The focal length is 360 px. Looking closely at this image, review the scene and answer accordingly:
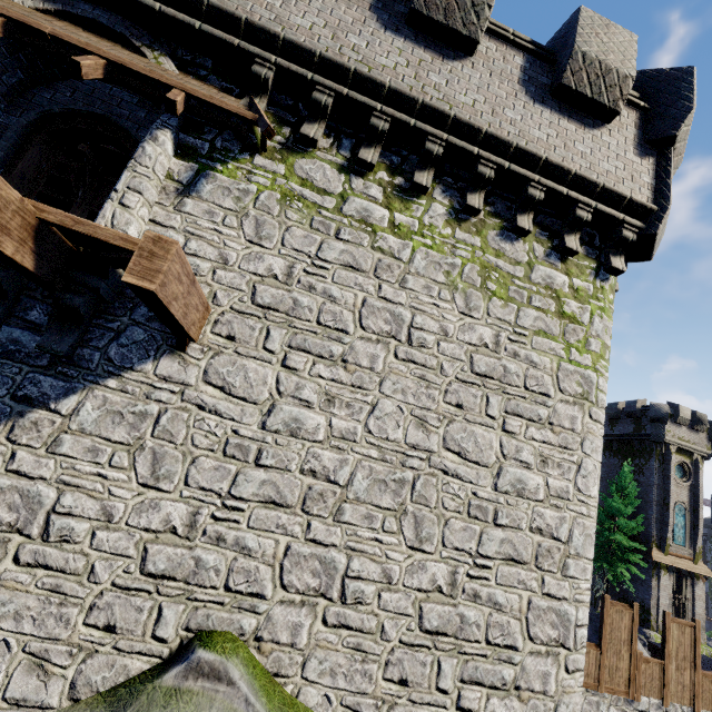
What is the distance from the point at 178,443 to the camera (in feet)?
14.8

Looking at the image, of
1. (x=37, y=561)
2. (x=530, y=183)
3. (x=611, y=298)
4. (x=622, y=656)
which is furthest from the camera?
(x=622, y=656)

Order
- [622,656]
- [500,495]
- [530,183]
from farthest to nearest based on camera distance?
[622,656]
[530,183]
[500,495]

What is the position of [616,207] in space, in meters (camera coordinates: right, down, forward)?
(4.86, -2.77, 6.64)

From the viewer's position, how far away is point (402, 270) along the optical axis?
577 cm

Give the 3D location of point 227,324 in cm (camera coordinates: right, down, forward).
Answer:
(-179, -44, 496)

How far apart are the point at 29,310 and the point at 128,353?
127cm

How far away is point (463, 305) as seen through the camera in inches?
231

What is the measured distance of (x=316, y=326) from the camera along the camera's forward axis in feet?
17.2

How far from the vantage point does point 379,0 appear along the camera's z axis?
6352 millimetres

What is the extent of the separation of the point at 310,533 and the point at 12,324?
14.9 feet

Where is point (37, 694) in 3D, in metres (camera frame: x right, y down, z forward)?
(-3.30, 3.51, 3.69)

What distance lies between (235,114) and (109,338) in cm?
364

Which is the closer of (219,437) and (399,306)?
(219,437)

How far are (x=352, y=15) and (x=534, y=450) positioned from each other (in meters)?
7.90

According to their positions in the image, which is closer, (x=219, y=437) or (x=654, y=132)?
(x=219, y=437)

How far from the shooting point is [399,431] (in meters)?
5.16

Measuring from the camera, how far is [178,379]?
15.3 feet

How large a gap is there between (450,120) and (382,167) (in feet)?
4.56

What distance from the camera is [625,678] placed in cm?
923

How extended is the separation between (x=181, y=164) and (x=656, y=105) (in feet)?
30.2

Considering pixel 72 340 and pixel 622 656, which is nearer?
pixel 72 340

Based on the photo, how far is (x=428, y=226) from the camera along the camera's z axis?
6078 mm
